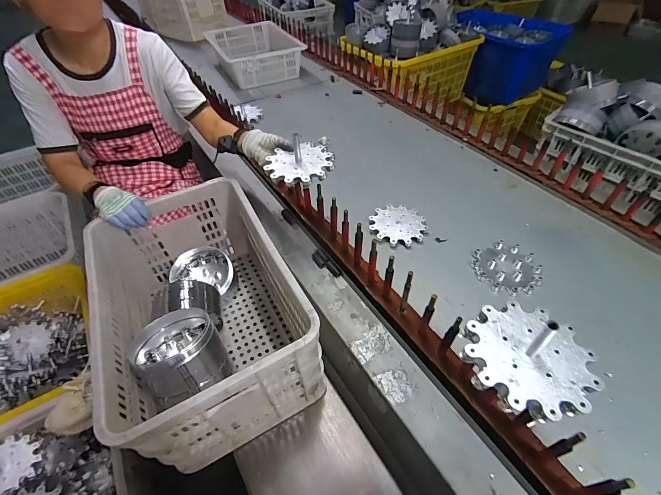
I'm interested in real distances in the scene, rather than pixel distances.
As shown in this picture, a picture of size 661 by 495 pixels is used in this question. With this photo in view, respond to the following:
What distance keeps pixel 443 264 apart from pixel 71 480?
115.0cm

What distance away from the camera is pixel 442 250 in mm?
815

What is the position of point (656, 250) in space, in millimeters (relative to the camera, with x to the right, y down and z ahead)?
(740, 7, 758)

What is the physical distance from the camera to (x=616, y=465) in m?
0.51

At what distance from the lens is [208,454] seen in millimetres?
667

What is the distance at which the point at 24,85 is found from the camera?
81.3cm

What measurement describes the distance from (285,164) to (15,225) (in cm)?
188.8

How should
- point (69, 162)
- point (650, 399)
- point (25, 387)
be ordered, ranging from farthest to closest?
point (25, 387)
point (69, 162)
point (650, 399)

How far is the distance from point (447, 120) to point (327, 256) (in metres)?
0.73

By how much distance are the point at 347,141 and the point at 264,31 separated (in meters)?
1.04

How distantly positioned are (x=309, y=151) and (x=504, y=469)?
2.248ft

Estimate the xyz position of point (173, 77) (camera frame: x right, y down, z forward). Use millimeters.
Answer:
(-410, -444, 871)

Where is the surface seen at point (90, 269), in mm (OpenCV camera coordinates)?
(-482, 45, 669)

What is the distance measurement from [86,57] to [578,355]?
1157mm

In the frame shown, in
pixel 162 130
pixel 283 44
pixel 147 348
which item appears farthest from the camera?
pixel 283 44

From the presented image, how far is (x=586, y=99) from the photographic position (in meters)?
1.20

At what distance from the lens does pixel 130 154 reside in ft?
3.21

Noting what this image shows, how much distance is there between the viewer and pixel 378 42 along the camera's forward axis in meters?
1.92

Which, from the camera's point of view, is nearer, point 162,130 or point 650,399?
point 650,399

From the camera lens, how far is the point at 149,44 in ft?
2.74

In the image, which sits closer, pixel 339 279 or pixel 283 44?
pixel 339 279

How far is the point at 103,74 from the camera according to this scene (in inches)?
33.72

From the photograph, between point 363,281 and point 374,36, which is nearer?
point 363,281
